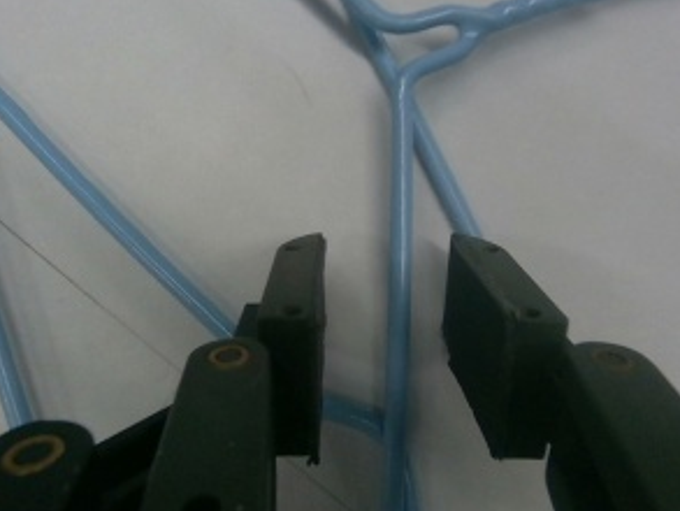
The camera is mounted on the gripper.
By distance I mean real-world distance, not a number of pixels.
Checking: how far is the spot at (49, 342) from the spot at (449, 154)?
Close to 9.9 cm.
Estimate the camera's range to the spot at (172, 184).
About 11.5 cm from the camera.
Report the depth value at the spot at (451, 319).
The depth is 9.9 cm.
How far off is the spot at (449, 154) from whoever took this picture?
Roughly 11.6 cm from the viewpoint.
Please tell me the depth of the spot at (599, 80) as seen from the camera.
I'd say 11.8 cm.
